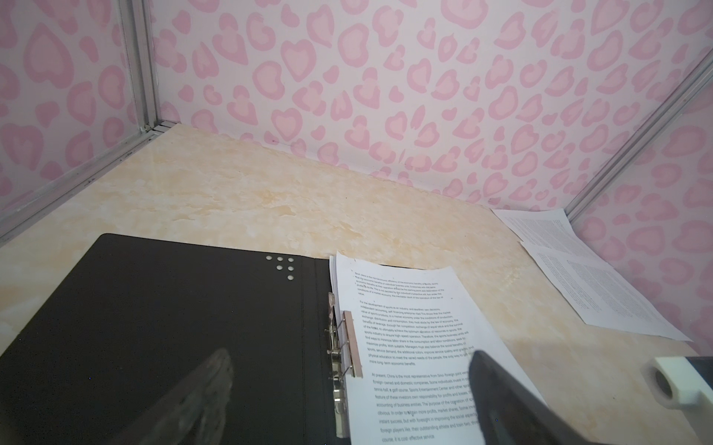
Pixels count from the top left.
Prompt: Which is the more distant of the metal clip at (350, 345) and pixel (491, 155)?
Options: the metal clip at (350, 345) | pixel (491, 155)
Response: pixel (491, 155)

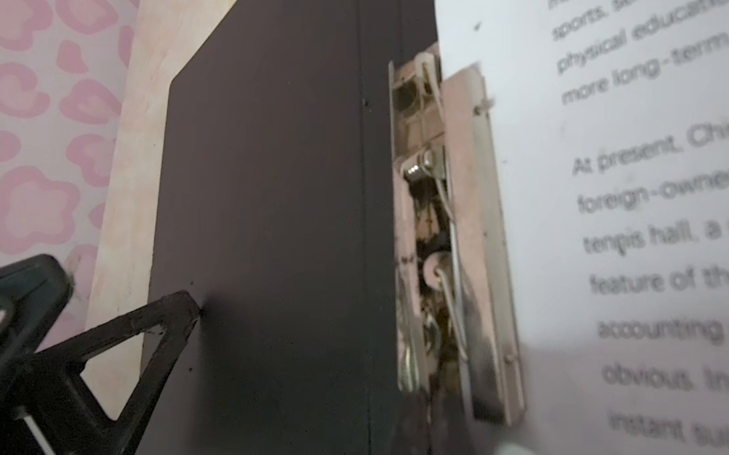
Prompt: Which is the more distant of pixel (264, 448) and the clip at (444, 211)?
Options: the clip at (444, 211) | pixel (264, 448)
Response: pixel (264, 448)

